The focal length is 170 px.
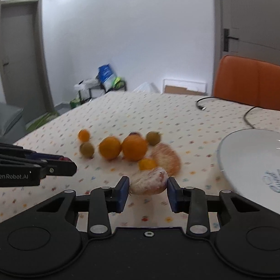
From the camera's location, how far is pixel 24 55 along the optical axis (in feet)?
6.371

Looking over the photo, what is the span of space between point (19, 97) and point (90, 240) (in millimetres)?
2823

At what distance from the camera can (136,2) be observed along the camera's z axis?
142.3 centimetres

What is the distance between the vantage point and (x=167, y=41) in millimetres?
1537

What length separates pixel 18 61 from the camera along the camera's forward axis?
74.05 inches

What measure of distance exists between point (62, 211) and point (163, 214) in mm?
139

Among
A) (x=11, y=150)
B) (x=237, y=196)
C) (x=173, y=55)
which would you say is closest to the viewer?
(x=237, y=196)

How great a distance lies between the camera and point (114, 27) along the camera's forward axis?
168.2 centimetres

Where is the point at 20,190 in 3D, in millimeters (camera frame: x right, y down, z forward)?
(-193, 81, 217)

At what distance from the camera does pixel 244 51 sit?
4.016ft

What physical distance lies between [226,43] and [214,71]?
0.317 meters

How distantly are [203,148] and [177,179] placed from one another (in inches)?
3.63

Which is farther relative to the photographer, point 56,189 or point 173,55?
point 173,55

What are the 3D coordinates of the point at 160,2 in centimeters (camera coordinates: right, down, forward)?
(18.7, -142.0, 133.5)

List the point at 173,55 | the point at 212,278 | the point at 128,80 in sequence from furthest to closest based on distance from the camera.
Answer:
the point at 128,80
the point at 173,55
the point at 212,278

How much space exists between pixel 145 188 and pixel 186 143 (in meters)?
0.197

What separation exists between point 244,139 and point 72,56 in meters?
2.554

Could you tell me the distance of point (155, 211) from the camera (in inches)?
7.31

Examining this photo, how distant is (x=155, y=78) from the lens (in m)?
1.802

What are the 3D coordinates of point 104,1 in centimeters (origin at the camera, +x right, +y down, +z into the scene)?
(-45.7, -168.9, 153.5)

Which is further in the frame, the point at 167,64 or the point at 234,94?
the point at 167,64

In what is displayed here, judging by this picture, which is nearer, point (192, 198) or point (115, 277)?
point (115, 277)

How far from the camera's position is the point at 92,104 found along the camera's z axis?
532mm
